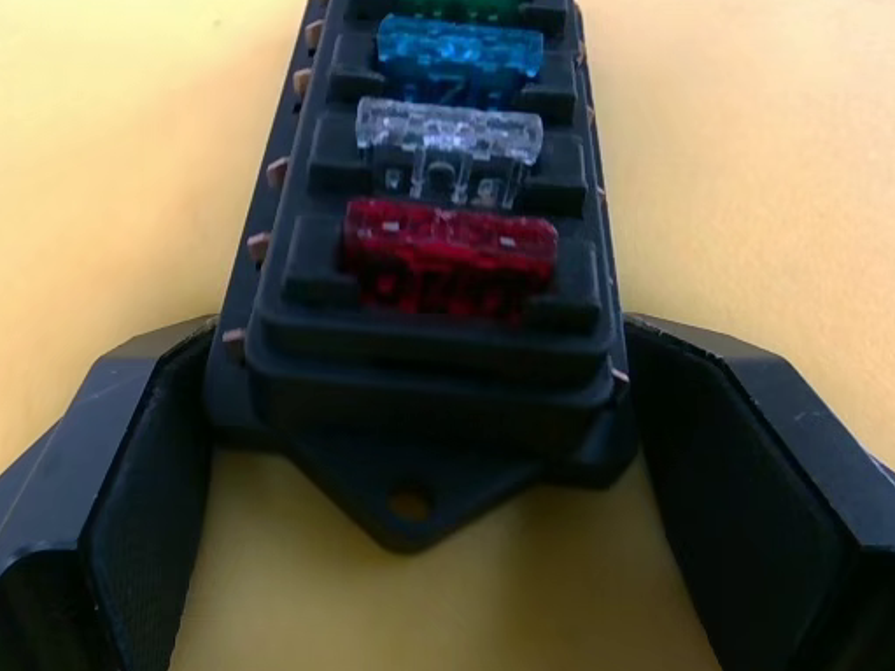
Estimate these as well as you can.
1. Which is further into the scene, the blue fuse at (436, 62) or the red fuse at (417, 258)?
A. the red fuse B. the blue fuse
B
2. What would the red fuse at (417, 258) measure tip to tip (cm)?
2.2 centimetres
3. open gripper how much for the red fuse at (417, 258) (cm)?
1.1 centimetres
